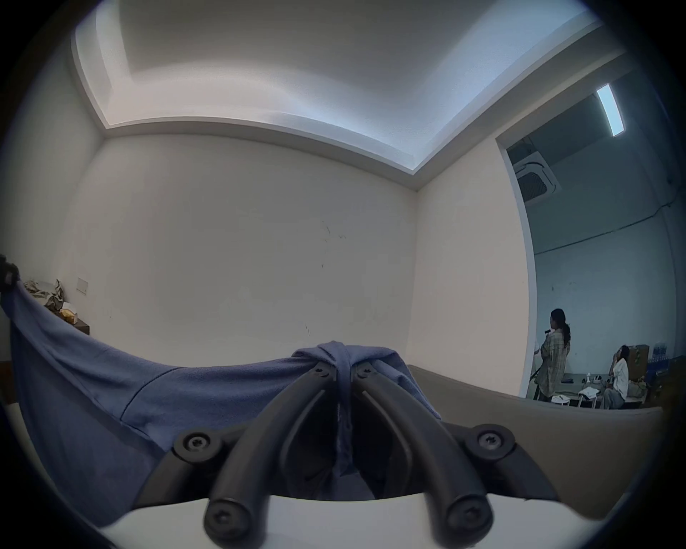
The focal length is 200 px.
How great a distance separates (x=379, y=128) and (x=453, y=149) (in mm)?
699

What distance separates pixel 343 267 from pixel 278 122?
1.24 m

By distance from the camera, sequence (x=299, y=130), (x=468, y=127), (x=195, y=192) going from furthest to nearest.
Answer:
(x=299, y=130), (x=195, y=192), (x=468, y=127)

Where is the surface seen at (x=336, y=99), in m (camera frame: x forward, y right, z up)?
(1.228, -0.053, 1.399)

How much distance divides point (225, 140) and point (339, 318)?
5.152ft

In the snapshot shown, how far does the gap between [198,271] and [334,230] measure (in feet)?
2.95

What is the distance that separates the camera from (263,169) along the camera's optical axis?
1.23m

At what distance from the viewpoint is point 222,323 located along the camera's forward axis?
1005 mm

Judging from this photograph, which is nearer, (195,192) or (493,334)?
(493,334)

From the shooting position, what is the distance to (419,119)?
127.9 centimetres

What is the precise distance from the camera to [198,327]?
0.95m

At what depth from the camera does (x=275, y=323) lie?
1.10 meters

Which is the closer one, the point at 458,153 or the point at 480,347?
the point at 480,347

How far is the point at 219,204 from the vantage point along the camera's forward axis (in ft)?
3.61

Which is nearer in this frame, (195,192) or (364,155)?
(195,192)

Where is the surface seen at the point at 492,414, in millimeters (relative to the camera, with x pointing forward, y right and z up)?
(515, 575, -535)

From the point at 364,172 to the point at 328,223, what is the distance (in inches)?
22.85

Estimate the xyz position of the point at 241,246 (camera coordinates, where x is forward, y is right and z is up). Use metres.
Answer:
(1.110, -0.603, 0.168)

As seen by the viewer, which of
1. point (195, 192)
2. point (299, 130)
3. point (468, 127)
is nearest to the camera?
point (468, 127)

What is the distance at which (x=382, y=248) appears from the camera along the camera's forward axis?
1.40 meters

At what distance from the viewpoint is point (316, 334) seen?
3.822 feet

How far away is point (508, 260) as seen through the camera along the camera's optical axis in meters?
0.71

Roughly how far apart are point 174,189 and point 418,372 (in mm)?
1967
